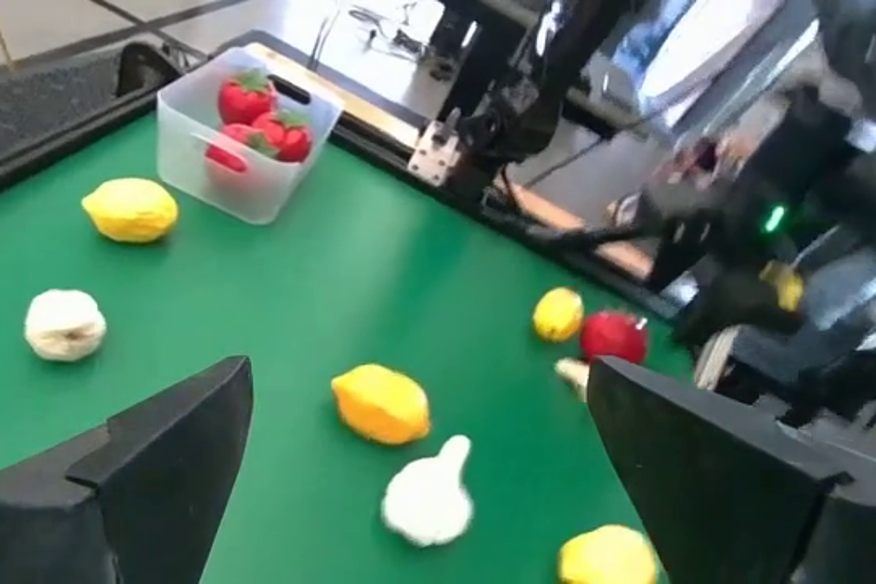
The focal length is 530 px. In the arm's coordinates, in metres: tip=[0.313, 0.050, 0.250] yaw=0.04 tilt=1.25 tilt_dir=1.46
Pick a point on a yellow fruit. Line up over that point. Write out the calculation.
Yellow fruit: pixel (130, 208)
Spot straight below the gripper: below the picture
Error right in the picture: about -0.137 m
Error up in the picture: about 0.291 m
Picture right, in the arm's axes = (cos(yaw), sin(yaw)) = (cos(0.04), sin(0.04)) = (0.999, 0.040)
Picture up, in the arm's axes = (-sin(yaw), cos(yaw)) = (-0.040, 0.999)
Move = error right * picture right + error up * picture up = -0.137 * (0.999, 0.040) + 0.291 * (-0.040, 0.999) = (-0.149, 0.285) m
Goal = tip + move = (0.313, 0.050) + (-0.149, 0.285) = (0.164, 0.335) m
Length of the move = sqrt((-0.149)^2 + 0.285^2) = 0.322 m
Lined up already (within 0.02 m)? 0.322 >= 0.02, so no
